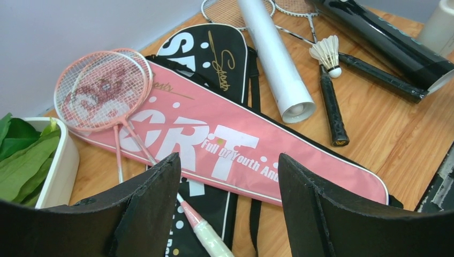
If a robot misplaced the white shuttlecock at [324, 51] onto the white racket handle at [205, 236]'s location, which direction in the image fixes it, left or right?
right

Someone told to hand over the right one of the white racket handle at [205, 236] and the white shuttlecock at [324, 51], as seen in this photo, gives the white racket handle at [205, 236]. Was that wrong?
yes

